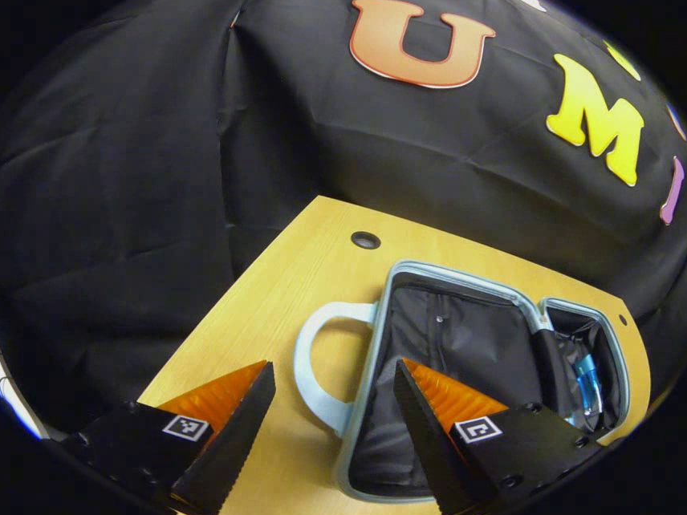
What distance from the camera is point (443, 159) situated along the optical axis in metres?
0.44

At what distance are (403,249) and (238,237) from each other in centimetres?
41.3

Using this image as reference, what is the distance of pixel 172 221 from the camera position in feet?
1.50

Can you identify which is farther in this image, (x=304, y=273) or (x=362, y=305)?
(x=304, y=273)

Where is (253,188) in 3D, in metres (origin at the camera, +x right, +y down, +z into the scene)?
(-0.211, -0.184, 0.549)

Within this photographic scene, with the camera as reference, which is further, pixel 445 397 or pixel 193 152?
pixel 193 152

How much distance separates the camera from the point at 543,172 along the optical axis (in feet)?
1.26

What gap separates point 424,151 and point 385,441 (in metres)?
0.51

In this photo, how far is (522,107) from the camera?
321 millimetres

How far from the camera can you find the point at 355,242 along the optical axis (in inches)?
16.65

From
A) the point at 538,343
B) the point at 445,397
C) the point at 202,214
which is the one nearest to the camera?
the point at 445,397

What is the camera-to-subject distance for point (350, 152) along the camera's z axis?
47.2 centimetres

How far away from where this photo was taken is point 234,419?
76 millimetres

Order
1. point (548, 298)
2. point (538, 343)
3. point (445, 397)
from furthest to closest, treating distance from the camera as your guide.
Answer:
point (548, 298)
point (538, 343)
point (445, 397)

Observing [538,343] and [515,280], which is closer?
[538,343]

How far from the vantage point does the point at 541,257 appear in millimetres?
496

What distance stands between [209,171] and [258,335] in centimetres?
41.6

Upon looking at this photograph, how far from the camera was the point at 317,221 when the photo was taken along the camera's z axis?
17.90 inches

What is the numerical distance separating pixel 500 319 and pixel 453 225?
31.0cm

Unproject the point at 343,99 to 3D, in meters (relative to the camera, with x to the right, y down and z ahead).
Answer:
(0.001, -0.350, 0.406)

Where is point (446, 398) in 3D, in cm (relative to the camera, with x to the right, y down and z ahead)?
(4.8, 7.3, 9.3)

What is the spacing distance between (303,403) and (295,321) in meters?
0.11
